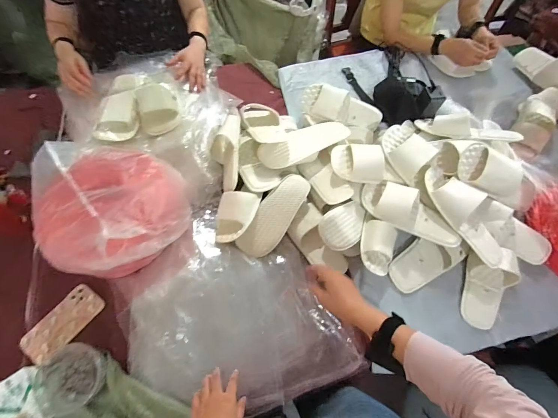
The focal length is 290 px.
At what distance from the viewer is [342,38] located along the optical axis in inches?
53.74

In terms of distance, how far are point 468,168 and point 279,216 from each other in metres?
0.46

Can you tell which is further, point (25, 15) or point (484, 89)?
point (25, 15)

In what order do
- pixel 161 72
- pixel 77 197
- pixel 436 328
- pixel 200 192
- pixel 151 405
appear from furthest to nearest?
pixel 161 72, pixel 200 192, pixel 436 328, pixel 77 197, pixel 151 405

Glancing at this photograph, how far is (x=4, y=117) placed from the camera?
0.82 metres

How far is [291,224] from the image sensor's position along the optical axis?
709 millimetres

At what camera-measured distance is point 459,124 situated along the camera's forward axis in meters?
0.71

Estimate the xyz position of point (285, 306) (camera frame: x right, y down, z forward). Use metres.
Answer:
(0.015, 0.223, 0.657)

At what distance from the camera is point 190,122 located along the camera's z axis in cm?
79.5

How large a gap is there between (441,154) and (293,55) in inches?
30.81

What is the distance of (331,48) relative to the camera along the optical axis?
131.6 centimetres

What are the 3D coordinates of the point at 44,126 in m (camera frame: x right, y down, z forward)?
(-0.689, -0.242, 0.845)

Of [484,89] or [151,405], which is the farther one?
[484,89]

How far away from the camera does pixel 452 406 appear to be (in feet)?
1.16

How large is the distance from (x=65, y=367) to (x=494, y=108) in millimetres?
1287

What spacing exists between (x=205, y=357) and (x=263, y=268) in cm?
22.0

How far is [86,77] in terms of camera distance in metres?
0.81

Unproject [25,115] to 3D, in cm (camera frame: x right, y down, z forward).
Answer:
(-75.1, -27.8, 85.0)

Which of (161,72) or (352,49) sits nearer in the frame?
(161,72)

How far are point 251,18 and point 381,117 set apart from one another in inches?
28.65

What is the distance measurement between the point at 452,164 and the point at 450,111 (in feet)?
0.77

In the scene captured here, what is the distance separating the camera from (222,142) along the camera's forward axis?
80.2cm

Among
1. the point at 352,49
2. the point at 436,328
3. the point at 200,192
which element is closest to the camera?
the point at 436,328
